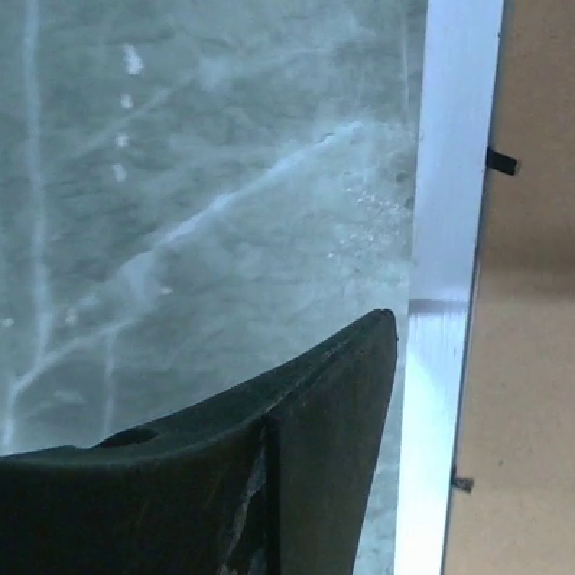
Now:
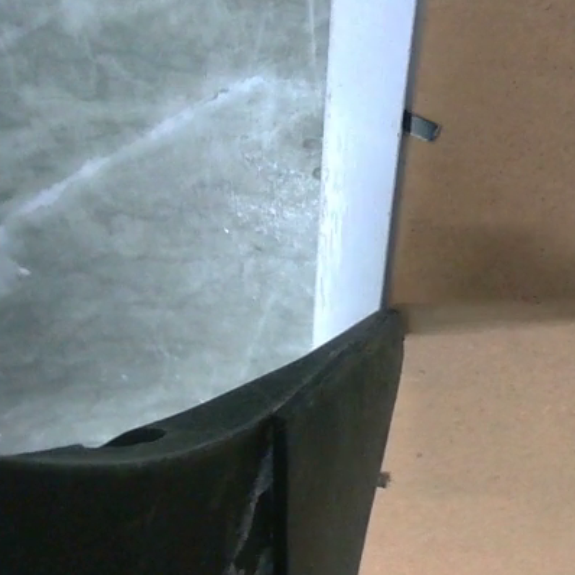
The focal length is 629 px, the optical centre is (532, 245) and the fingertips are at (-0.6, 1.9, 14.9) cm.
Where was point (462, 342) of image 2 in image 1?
[541, 356]
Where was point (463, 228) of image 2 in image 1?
[541, 254]
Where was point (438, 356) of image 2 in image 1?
[518, 371]
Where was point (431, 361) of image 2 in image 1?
[511, 376]
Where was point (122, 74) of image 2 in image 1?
[247, 122]
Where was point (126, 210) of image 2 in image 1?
[248, 238]
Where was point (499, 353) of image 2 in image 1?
[574, 365]
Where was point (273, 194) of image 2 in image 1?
[371, 223]
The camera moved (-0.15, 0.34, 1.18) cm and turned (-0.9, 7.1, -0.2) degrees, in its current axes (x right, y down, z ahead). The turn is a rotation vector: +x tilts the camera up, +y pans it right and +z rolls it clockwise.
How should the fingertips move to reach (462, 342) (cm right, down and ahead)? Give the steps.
In image 1: (541, 356)
Lens distortion: small
Corrected for the turn = (541, 356) rotated by (0.9, -7.1, 0.2) degrees = (462, 346)
Shift in y = 346 - 342 = 4 px, too small to triangulate
Depth ~ 15.9 cm
Right of the camera = (x - centre x) * depth / focal length = (462 - 532) * 15.9 / 629 = -1.8 cm
Down from the camera = (y - centre y) * depth / focal length = (342 - 245) * 15.9 / 629 = 2.5 cm
From the fingertips = (right, down, depth) - fingertips = (-1.8, 2.5, 15.9) - (-0.6, 1.9, 14.9) = (-1.2, 0.6, 1.0) cm
If I closed now, would that point be between the fingertips? maybe
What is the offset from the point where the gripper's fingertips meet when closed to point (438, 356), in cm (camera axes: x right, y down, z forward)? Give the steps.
In image 1: (518, 371)
Lens distortion: small
Corrected for the turn = (518, 371) rotated by (0.9, -7.1, 0.2) degrees = (439, 362)
Shift in y = 362 - 356 = 6 px, too small to triangulate
Depth ~ 16.1 cm
Right of the camera = (x - centre x) * depth / focal length = (438 - 532) * 16.1 / 629 = -2.4 cm
Down from the camera = (y - centre y) * depth / focal length = (356 - 245) * 16.1 / 629 = 2.8 cm
From the fingertips = (right, down, depth) - fingertips = (-2.4, 2.8, 16.1) - (-0.6, 1.9, 14.9) = (-1.8, 0.9, 1.2) cm
If I closed now, would that point be between the fingertips? maybe
